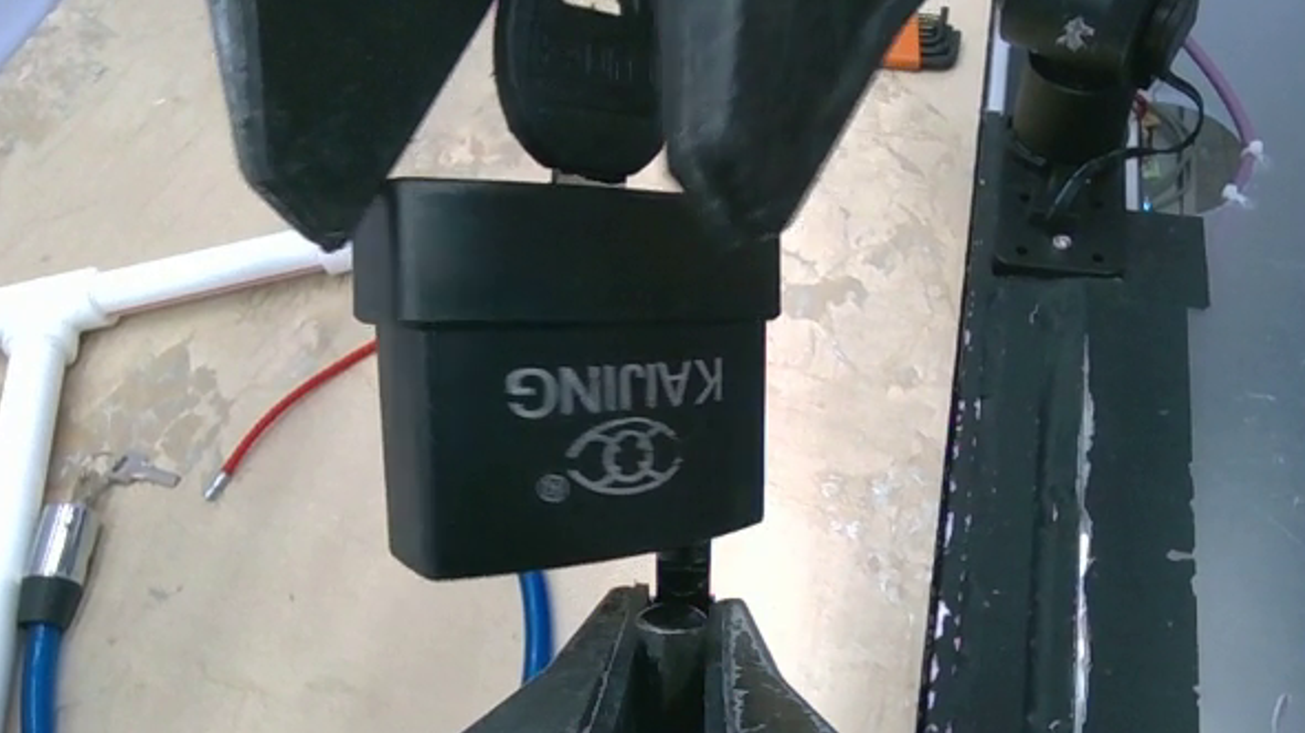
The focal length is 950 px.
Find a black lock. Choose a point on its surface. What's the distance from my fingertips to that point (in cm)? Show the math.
Where the fingertips would meet: pixel (678, 614), depth ≈ 14.8 cm
Black lock: pixel (568, 316), depth ≈ 11.5 cm
Forward = object depth - fingertip depth = 11.5 - 14.8 = -3.3 cm
Right of the fingertips ≈ -1.2 cm
Down from the fingertips ≈ -4.1 cm
Total distance = √(forward² + right² + down²) = √((-3.3)² + (-1.2)² + (-4.1)²) = 5.4 cm
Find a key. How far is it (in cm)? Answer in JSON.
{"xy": [575, 51], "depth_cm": 11.2}
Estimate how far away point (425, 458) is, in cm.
10.9
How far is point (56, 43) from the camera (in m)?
0.70
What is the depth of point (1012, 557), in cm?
43.7
